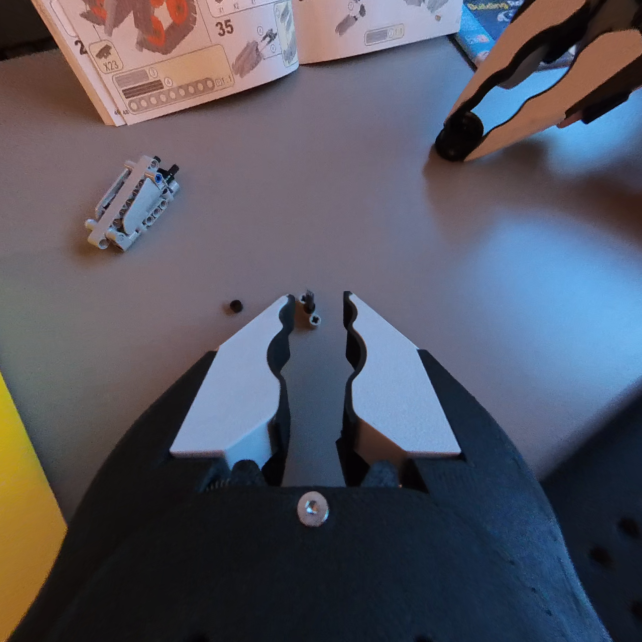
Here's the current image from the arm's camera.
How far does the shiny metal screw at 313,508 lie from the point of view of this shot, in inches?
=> approximately 2.1in
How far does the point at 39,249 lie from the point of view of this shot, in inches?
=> approximately 7.2in
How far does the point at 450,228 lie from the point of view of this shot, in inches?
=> approximately 8.3in
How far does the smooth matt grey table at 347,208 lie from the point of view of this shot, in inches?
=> approximately 8.3in
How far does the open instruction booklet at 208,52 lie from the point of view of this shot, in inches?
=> approximately 8.4in
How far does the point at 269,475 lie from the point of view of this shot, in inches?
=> approximately 5.8in
